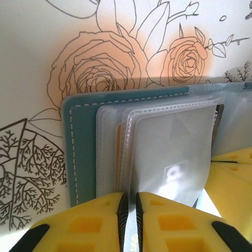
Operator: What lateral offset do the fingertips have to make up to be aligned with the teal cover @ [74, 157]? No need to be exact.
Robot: Left 22 millimeters.
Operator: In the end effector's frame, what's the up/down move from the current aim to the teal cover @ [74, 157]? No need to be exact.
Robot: Up 25 millimeters.
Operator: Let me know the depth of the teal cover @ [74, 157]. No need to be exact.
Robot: 80 millimeters.
